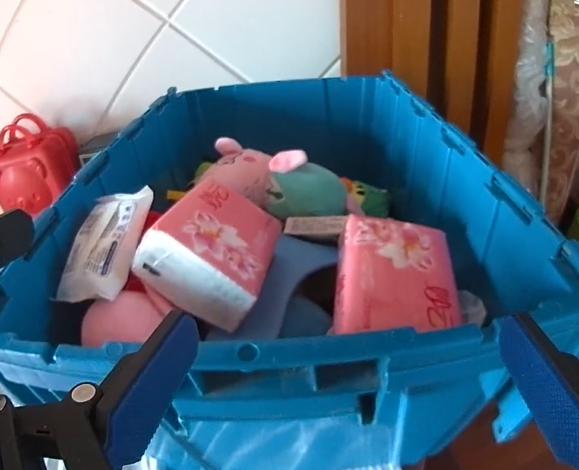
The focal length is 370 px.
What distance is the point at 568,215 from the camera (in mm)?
1051

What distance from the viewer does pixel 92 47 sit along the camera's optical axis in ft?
2.495

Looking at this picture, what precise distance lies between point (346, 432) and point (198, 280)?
165 millimetres

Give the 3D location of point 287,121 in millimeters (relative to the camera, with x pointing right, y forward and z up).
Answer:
(-6, 644, 204)

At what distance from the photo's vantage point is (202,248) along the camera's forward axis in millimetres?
244

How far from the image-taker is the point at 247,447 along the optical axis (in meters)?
0.281

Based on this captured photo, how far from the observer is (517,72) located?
795 mm

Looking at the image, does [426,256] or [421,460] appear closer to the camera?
[426,256]

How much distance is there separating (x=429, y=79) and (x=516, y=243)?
740mm

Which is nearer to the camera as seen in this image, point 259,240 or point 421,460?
point 259,240

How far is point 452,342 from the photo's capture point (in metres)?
0.152

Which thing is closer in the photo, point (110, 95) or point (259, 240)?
point (259, 240)

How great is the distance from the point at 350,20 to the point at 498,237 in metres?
0.686

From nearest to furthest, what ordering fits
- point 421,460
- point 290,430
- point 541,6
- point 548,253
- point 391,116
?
point 548,253, point 290,430, point 421,460, point 391,116, point 541,6

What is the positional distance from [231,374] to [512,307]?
0.648 feet

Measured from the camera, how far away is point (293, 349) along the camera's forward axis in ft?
0.534

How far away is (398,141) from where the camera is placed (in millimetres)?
504

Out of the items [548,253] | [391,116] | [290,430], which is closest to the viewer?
[548,253]

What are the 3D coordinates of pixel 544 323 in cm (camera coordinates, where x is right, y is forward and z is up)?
(12.7, 14.9, -4.8)

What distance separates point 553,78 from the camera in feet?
2.571

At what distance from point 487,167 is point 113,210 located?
316 millimetres

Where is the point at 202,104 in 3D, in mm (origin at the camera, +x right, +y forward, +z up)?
(-165, 631, 233)

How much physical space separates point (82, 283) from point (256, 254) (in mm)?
136
